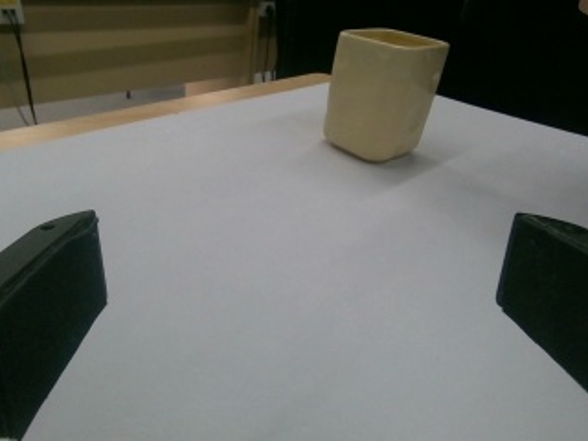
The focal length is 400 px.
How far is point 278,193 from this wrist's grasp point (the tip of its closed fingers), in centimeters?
22.8

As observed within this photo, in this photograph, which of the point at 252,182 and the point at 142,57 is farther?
the point at 142,57

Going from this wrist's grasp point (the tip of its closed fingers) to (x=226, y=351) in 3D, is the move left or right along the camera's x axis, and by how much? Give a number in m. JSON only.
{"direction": "left", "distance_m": 0.034}

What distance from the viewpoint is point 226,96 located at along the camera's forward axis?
59.9cm

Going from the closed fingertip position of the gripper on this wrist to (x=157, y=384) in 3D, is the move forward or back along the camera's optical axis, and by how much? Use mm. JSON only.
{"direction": "forward", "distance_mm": 67}

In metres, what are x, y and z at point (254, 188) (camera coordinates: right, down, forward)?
(-0.035, -0.028, 0.341)

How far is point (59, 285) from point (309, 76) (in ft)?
2.434

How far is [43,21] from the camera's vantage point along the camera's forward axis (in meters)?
1.266

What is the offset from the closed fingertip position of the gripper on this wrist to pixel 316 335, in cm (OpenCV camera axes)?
(1.2, 6.0, 10.7)

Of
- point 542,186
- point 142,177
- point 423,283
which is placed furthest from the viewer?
point 542,186

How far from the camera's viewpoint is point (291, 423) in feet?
0.576

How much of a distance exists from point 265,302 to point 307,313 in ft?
0.083

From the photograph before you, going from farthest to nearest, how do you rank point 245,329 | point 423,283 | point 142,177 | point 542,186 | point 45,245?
point 542,186, point 142,177, point 423,283, point 245,329, point 45,245

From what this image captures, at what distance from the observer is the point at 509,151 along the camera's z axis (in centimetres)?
47.7

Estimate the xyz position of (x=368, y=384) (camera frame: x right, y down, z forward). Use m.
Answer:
(0.036, 0.080, 0.198)

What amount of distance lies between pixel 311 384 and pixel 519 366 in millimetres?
114

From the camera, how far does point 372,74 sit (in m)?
0.364

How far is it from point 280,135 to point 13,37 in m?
1.288

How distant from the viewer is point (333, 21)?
138.4 centimetres

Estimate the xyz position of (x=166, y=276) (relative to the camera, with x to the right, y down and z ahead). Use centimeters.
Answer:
(-7.8, 3.4, 23.8)

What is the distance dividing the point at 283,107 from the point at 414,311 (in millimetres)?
358

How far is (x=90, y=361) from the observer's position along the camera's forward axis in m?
0.183

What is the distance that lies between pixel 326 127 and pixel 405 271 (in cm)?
20.4

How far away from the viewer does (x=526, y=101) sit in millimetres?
986

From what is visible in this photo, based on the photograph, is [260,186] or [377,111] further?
[377,111]

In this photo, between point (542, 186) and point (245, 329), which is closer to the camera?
point (245, 329)

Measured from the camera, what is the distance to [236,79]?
77.18 inches
